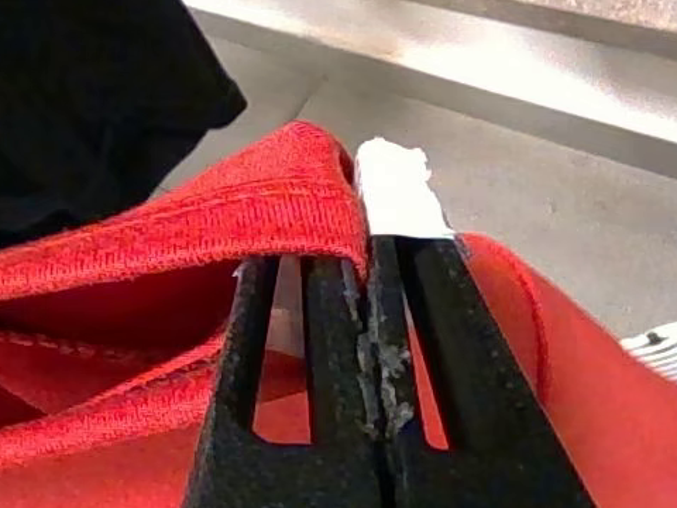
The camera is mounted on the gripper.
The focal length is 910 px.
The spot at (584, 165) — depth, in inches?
39.2in.
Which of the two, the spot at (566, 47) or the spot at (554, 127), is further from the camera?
The spot at (554, 127).
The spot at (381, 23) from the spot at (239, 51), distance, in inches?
14.8in.
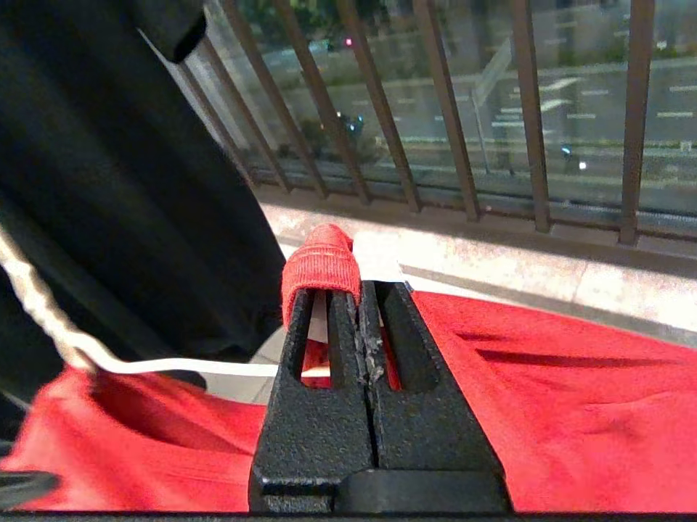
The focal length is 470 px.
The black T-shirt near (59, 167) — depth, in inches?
16.8in.
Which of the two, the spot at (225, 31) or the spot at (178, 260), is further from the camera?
The spot at (225, 31).
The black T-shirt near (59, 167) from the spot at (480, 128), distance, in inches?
26.1in.
